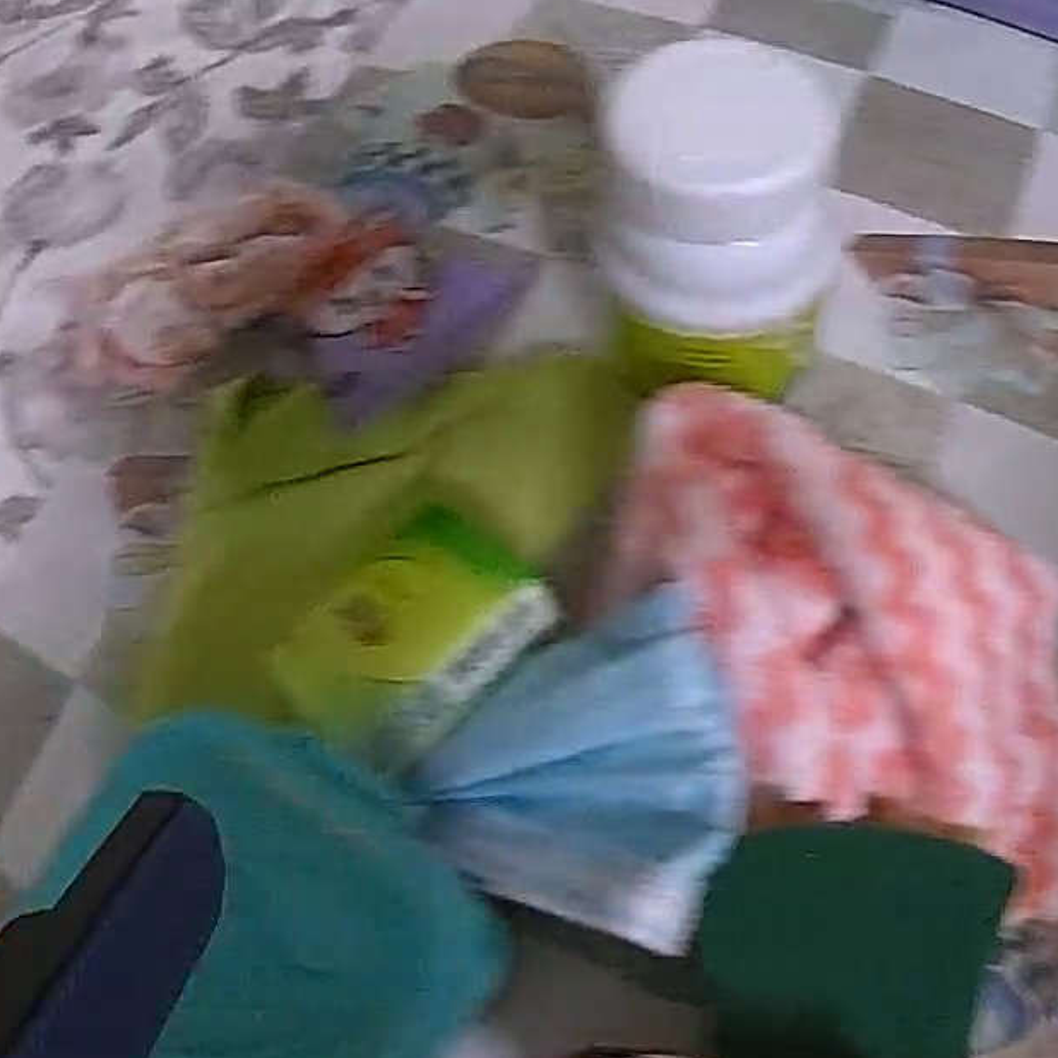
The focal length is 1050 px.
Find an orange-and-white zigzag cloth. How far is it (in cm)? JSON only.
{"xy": [882, 639], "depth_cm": 21.7}
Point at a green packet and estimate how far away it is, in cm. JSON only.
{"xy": [444, 608], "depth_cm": 24.4}
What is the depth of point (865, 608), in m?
0.218
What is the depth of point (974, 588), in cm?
22.4
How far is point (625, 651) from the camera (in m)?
0.223
